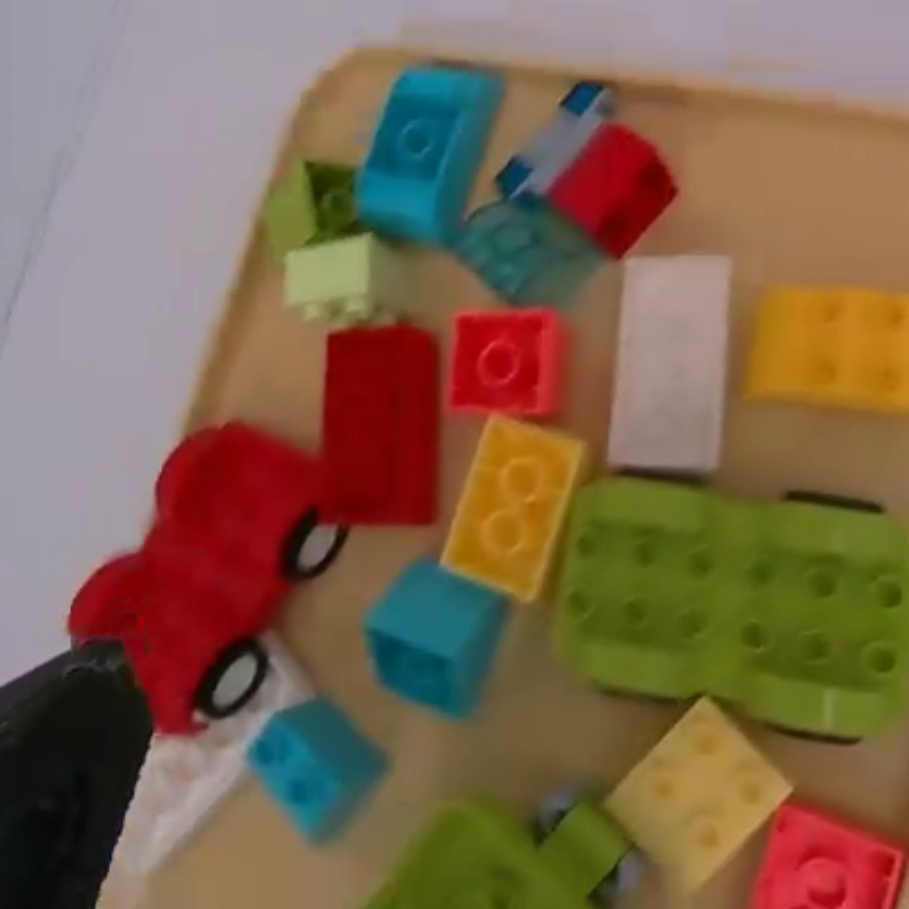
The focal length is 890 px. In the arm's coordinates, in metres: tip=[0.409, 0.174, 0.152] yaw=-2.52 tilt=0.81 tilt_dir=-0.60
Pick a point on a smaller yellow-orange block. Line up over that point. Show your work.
Smaller yellow-orange block: pixel (527, 465)
Going straight down, the gripper lands at: (761, 658)
Offset right in the picture ≈ -0.064 m
Offset up in the picture ≈ 0.055 m
Picture right, in the arm's axes = (cos(yaw), sin(yaw)) = (cos(-2.52), sin(-2.52)) = (-0.813, -0.582)
Picture up, in the arm's axes = (-sin(yaw), cos(yaw)) = (0.582, -0.813)
Move = offset right × picture right + offset up × picture up = -0.064 × (-0.813, -0.582) + 0.055 × (0.582, -0.813) = (0.084, -0.007) m
New position = tip + move = (0.409, 0.174) + (0.084, -0.007) = (0.493, 0.167) m
Distance to move = √(0.084² + (-0.007)²) = 0.084 m
Lined up before the move (within 0.02 m)? 0.084 ≥ 0.02, so no
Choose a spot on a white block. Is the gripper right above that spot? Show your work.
White block: pixel (668, 406)
Going straight down, the gripper lands at: (761, 658)
Offset right in the picture ≈ -0.023 m
Offset up in the picture ≈ 0.071 m
Picture right, in the arm's axes = (cos(yaw), sin(yaw)) = (cos(-2.52), sin(-2.52)) = (-0.813, -0.582)
Picture up, in the arm's axes = (-sin(yaw), cos(yaw)) = (0.582, -0.813)
Move = offset right × picture right + offset up × picture up = -0.023 × (-0.813, -0.582) + 0.071 × (0.582, -0.813) = (0.060, -0.044) m
New position = tip + move = (0.409, 0.174) + (0.060, -0.044) = (0.469, 0.130) m
Distance to move = √(0.060² + (-0.044)²) = 0.074 m
Lined up (within 0.02 m)? 0.074 ≥ 0.02, so no
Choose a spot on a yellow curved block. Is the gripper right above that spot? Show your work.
Yellow curved block: pixel (850, 349)
Going straight down, the gripper lands at: (761, 658)
Offset right in the picture ≈ 0.030 m
Offset up in the picture ≈ 0.081 m
Picture right, in the arm's axes = (cos(yaw), sin(yaw)) = (cos(-2.52), sin(-2.52)) = (-0.813, -0.582)
Picture up, in the arm's axes = (-sin(yaw), cos(yaw)) = (0.582, -0.813)
Move = offset right × picture right + offset up × picture up = 0.030 × (-0.813, -0.582) + 0.081 × (0.582, -0.813) = (0.023, -0.083) m
New position = tip + move = (0.409, 0.174) + (0.023, -0.083) = (0.432, 0.091) m
Distance to move = √(0.023² + (-0.083)²) = 0.086 m
Lined up (within 0.02 m)? 0.086 ≥ 0.02, so no
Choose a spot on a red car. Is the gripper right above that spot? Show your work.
Red car: pixel (238, 531)
Going straight down, the gripper lands at: (761, 658)
Offset right in the picture ≈ -0.162 m
Offset up in the picture ≈ 0.038 m
Picture right, in the arm's axes = (cos(yaw), sin(yaw)) = (cos(-2.52), sin(-2.52)) = (-0.813, -0.582)
Picture up, in the arm's axes = (-sin(yaw), cos(yaw)) = (0.582, -0.813)
Move = offset right × picture right + offset up × picture up = -0.162 × (-0.813, -0.582) + 0.038 × (0.582, -0.813) = (0.154, 0.063) m
New position = tip + move = (0.409, 0.174) + (0.154, 0.063) = (0.563, 0.237) m
Distance to move = √(0.154² + 0.063²) = 0.166 m
Lined up (within 0.02 m)? 0.166 ≥ 0.02, so no
